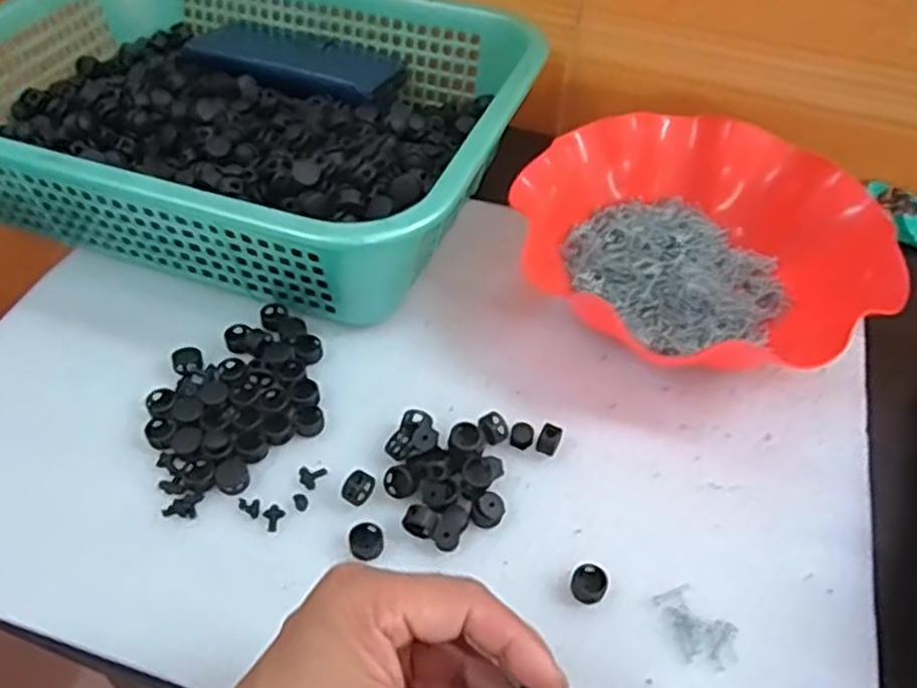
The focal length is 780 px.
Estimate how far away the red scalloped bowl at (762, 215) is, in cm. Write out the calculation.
Endpoints: (522, 250), (908, 270)
Physical size: about 25.0 cm
Apparent size = sqrt((908 - 522)^2 + (270 - 250)^2) = 387 px
Depth = focal length * physical size / apparent size = 780 * 25.0 / 387 = 50.4 cm
